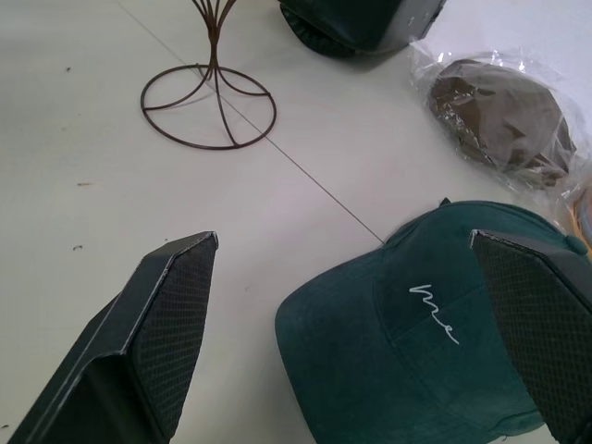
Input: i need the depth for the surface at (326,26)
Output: I'd estimate 48.6 centimeters.
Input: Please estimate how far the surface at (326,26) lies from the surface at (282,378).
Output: They're about 43.8 centimeters apart.
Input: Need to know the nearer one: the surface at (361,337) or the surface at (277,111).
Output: The surface at (361,337) is nearer.
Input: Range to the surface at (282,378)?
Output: It's 27.7 centimeters away.
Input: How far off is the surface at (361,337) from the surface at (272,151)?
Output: They're about 24.2 centimeters apart.
